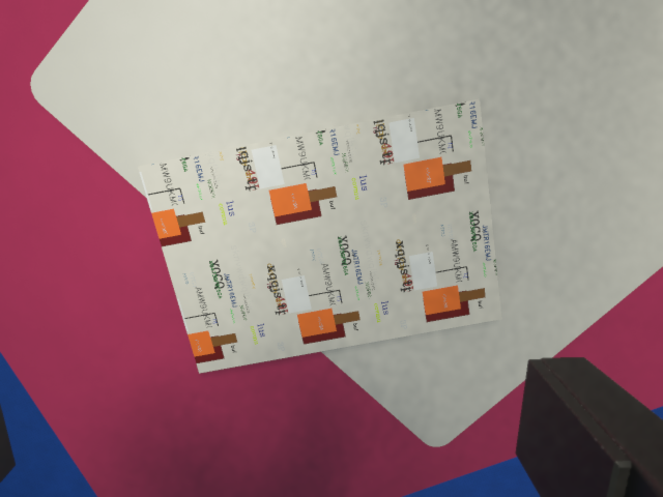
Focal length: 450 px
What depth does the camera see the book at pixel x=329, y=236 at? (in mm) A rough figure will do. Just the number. 298
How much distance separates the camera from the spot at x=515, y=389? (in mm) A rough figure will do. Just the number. 341
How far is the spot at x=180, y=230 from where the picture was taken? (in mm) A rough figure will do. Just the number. 296
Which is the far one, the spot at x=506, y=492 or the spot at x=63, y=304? spot at x=506, y=492
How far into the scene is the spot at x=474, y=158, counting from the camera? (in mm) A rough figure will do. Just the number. 286
